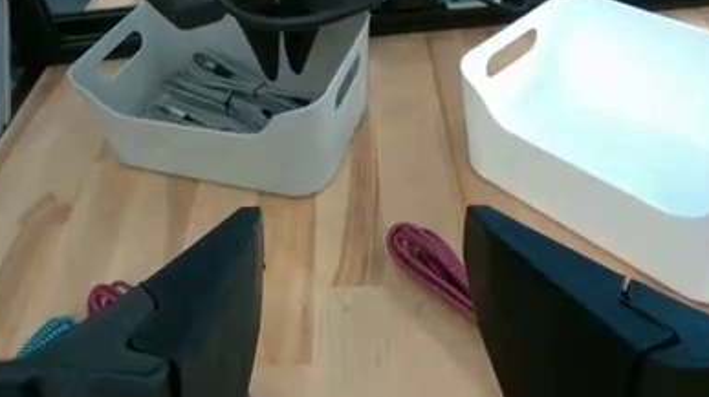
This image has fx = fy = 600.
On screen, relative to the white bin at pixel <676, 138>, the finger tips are lower.
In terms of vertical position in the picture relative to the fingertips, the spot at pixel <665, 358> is further down.
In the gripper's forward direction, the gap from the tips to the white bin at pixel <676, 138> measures 285 millimetres.
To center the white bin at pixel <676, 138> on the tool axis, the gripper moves 233 millimetres right and 87 millimetres down.
